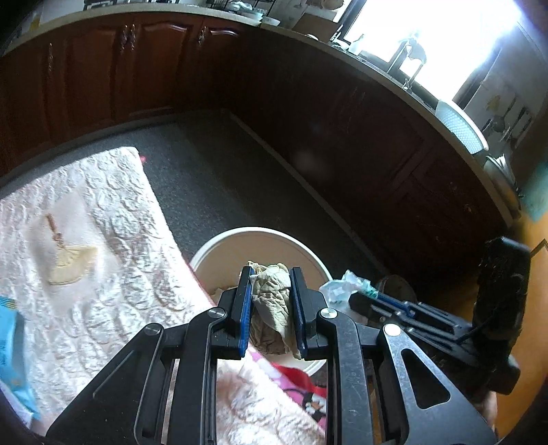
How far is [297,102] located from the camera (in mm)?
1038

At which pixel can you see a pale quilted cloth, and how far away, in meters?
(103,281), 0.151 meters

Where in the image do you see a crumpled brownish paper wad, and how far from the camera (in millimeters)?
[271, 305], 91 millimeters

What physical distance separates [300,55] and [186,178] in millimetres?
910

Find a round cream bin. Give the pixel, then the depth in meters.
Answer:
[257, 233], 0.374 meters

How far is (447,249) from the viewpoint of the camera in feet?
2.553

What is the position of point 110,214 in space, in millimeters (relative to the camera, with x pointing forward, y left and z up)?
(191, 184, 12)

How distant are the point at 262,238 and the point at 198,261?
0.436 ft

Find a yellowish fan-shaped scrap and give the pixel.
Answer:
[72,264]

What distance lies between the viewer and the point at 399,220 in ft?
3.032

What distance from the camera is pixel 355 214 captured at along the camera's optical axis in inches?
43.18

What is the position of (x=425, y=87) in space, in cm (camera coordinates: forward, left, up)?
(91.1, -105.3, 93.5)

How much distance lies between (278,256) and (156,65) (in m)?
1.179

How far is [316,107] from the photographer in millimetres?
977

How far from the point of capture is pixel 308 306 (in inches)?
3.22

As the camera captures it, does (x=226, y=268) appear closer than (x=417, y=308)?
No

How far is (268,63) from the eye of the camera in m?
1.017

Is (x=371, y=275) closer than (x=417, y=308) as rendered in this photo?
No

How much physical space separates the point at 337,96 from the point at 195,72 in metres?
0.855

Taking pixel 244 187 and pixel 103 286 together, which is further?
pixel 244 187

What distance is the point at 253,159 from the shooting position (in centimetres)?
126.9

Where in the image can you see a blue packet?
(10, 342)
